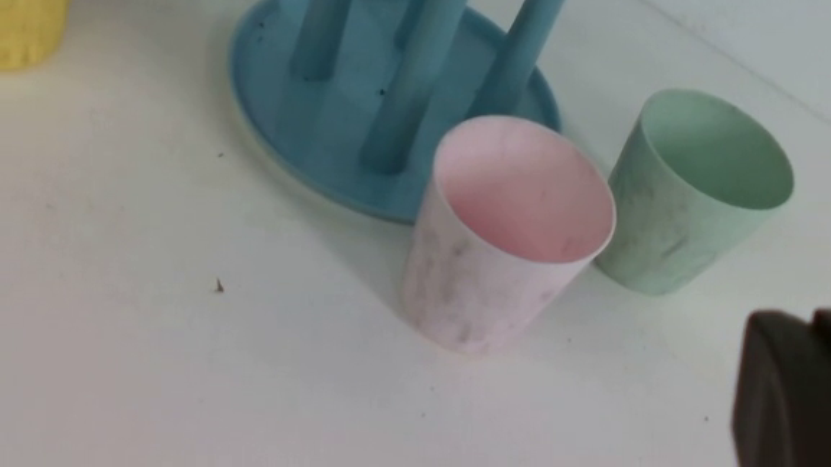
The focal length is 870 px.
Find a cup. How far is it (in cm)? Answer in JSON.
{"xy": [692, 193], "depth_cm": 38.2}
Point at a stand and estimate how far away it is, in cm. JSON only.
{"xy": [303, 114], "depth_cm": 45.2}
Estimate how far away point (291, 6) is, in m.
0.505
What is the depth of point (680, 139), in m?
0.450
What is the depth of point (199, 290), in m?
0.365
